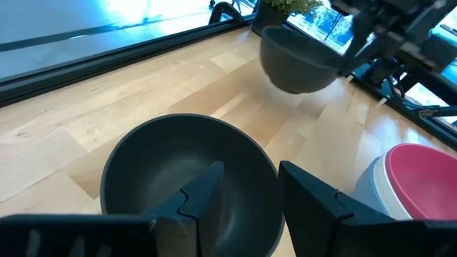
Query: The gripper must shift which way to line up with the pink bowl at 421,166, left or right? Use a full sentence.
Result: Aligning the TCP with the pink bowl at 421,166 requires a shift to the right.
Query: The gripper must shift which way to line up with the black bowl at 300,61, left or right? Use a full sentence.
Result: Aligning the TCP with the black bowl at 300,61 requires a shift to the right.
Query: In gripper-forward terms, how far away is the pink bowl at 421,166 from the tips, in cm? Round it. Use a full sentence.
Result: Ignoring sideways offset, the pink bowl at 421,166 is ahead of the fingertips along the approach axis by 19 cm.
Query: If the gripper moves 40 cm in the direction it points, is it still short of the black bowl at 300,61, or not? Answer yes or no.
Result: no
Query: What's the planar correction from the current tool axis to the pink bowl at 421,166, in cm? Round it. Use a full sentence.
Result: It's 26 cm to the right and 10 cm down in the gripper's frame.
